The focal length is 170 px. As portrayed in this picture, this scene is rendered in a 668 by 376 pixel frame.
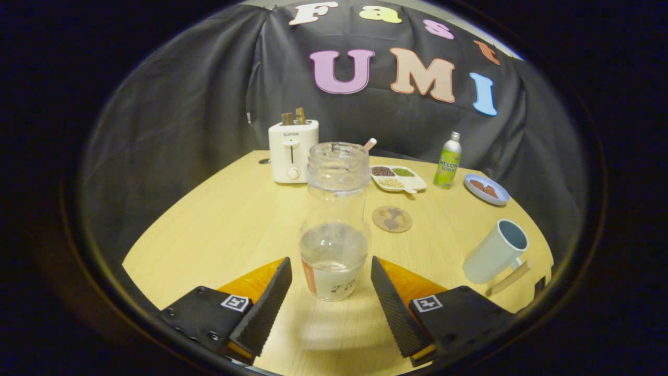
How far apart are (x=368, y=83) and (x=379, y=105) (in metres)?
0.139

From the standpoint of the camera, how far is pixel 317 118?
76.1cm

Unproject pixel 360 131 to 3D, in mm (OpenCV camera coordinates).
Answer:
(103, -352, 780)

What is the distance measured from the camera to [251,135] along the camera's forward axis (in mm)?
750

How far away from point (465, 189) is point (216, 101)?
1043mm

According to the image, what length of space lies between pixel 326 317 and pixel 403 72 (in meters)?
0.990

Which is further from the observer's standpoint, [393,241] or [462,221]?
[462,221]

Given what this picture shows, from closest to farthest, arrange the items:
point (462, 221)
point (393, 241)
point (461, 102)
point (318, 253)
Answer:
point (318, 253) → point (393, 241) → point (462, 221) → point (461, 102)

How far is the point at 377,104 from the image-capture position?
69.3cm

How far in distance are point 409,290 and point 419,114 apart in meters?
0.868

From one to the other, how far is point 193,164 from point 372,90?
0.848 metres

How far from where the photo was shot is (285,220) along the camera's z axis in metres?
0.315

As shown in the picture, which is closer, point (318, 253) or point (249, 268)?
point (318, 253)

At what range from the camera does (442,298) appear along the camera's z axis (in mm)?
61

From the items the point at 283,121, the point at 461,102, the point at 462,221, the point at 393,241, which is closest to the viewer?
the point at 393,241

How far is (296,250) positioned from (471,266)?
28.8 centimetres

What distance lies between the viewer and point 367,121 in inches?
29.35

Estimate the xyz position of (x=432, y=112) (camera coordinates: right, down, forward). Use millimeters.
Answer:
(468, -473, 665)

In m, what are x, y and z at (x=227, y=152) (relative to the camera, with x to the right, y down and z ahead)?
(-0.499, -0.217, 0.624)

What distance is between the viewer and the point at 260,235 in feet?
0.884

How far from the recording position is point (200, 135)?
1.487ft

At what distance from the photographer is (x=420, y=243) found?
0.873ft

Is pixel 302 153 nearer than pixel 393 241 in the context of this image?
No
